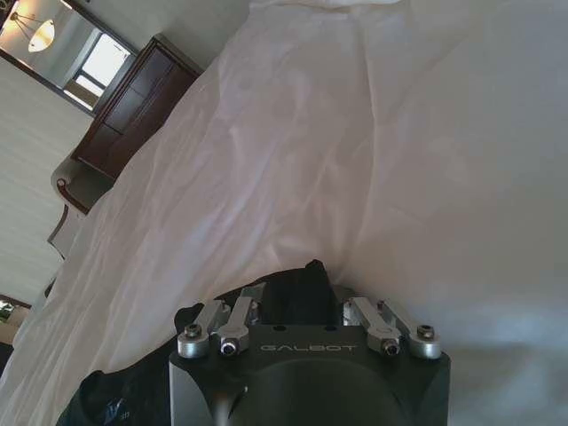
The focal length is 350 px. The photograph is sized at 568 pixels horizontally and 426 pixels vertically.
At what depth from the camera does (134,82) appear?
8.459ft

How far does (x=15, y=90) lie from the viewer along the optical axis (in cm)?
284.6

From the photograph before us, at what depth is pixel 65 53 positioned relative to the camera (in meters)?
2.780

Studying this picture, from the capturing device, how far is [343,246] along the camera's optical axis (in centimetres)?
20.1

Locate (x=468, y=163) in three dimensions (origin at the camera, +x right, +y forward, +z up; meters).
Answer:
(0.090, 0.165, 0.025)

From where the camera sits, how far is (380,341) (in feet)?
0.379

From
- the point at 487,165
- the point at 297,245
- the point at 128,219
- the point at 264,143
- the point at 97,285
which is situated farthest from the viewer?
the point at 128,219

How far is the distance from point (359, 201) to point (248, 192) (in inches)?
7.32

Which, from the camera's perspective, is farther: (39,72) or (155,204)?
(39,72)

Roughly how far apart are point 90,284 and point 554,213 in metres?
0.715

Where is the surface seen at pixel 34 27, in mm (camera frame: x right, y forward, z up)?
(-1893, 2650, 1457)

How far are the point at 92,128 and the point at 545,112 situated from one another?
9.997 feet

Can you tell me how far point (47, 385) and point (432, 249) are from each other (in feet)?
1.939

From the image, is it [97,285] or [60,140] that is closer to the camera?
[97,285]

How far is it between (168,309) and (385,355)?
296 millimetres

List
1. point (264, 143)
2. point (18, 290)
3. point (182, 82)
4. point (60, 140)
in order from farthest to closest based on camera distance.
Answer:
point (18, 290)
point (60, 140)
point (182, 82)
point (264, 143)

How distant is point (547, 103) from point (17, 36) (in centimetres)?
355.0

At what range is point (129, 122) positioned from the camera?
2708 mm

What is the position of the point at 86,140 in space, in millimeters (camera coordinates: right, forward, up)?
(-1525, 2714, 595)

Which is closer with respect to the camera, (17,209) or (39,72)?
(39,72)

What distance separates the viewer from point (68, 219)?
10.996ft

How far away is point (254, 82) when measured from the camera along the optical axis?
54.6 cm

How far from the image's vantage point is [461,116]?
18.4 centimetres
